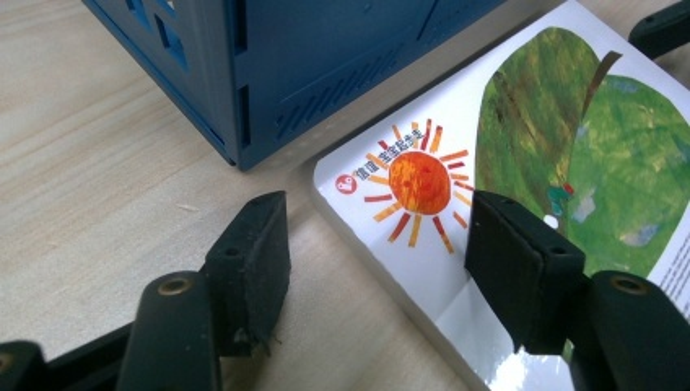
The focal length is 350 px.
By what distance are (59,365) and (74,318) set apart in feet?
0.156

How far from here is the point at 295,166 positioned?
0.412 feet

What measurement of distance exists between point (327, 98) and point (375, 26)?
0.090 ft

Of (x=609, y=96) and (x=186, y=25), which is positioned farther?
(x=609, y=96)

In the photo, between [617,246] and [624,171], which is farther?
[624,171]

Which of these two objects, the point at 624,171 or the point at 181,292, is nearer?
the point at 181,292

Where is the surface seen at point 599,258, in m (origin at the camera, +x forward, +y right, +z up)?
(0.107, 0.078, -0.019)

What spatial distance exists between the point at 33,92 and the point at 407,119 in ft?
0.414

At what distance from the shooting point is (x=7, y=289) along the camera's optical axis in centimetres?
9.3

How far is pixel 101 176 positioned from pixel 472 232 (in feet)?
0.370

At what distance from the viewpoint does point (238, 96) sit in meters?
0.084

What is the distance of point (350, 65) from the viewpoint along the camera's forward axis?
0.115m

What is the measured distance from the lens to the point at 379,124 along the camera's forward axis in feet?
0.407

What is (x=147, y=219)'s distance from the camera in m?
0.108

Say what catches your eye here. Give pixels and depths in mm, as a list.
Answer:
- bare table (98,188): 109 mm
- orange sun (419,180): 122 mm

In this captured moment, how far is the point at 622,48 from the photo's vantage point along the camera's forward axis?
17.1 cm

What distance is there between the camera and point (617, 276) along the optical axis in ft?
0.210

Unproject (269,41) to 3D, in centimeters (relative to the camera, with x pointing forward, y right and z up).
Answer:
(7.6, -1.6, 3.3)
